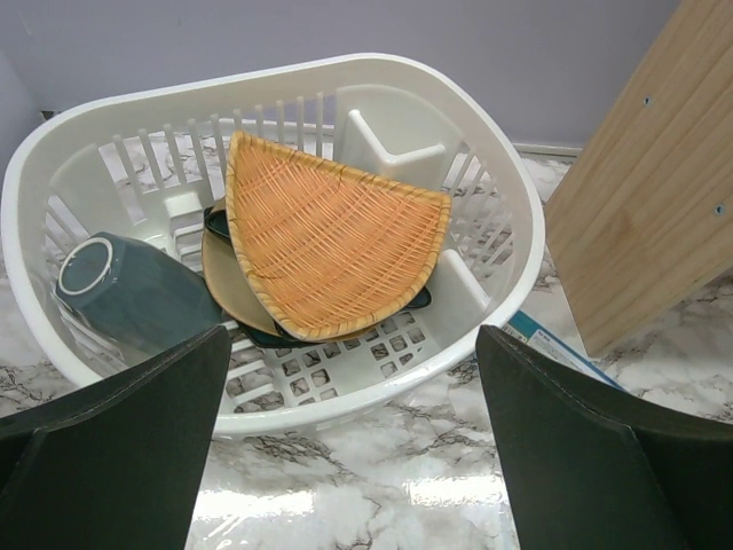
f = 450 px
> in the photo, does the white slotted plastic basket near [131, 165] have to go down or up to get to the grey-blue cup?
Down.
> To line up with the grey-blue cup, should the gripper sidestep left or right?
Left.
> Should the gripper move right or left so that it ends up farther from the white slotted plastic basket near [131, 165]?
Right.
> Toward the orange woven wedge near [337, 243], how far does the grey-blue cup near [131, 291] need to go in each camera direction: left/right, up/down, forward/back? Give it in centimetres.
14.1 cm right / 4.5 cm up / 12.2 cm forward.
